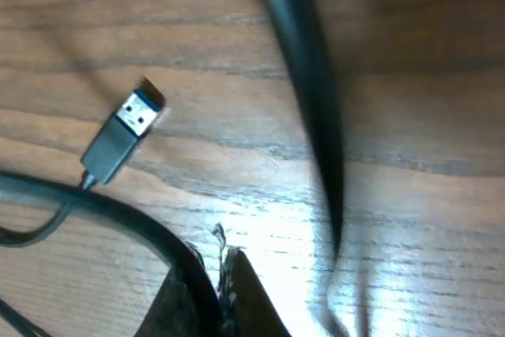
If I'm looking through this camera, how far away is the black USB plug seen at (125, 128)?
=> 15.6 cm
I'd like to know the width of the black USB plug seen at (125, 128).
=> 1.5 cm
